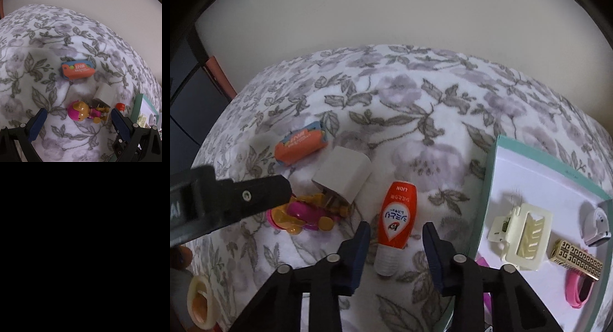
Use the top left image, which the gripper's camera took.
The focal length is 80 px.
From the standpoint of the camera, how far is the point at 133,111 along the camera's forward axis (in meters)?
0.19

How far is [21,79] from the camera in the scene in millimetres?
137

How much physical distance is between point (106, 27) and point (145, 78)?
30.1 centimetres

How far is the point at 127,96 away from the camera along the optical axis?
0.683 ft

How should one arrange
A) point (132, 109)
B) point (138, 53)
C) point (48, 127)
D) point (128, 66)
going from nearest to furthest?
1. point (48, 127)
2. point (132, 109)
3. point (128, 66)
4. point (138, 53)

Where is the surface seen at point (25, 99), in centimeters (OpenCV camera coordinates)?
(-11.3, 3.6, 12.8)

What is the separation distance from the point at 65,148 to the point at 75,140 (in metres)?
0.03

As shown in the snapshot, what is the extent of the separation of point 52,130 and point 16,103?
95 mm

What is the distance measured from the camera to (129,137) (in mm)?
52

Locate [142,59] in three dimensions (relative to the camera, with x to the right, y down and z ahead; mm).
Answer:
(335, -123, 322)

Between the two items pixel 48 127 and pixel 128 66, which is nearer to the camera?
pixel 48 127

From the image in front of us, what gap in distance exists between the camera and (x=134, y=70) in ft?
0.84

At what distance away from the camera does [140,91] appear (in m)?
0.24

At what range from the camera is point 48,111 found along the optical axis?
136mm

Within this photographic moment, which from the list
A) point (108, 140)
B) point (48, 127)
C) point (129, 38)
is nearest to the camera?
point (48, 127)

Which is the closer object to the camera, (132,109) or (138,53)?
(132,109)

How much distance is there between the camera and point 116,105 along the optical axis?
0.18m

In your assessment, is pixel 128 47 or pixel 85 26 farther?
pixel 128 47

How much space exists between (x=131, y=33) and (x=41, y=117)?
0.46 meters

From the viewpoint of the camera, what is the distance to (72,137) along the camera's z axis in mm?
132

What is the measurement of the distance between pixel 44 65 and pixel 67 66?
56 mm

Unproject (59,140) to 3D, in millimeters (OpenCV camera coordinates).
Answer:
(-44, 120, 122)

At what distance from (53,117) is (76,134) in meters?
0.06
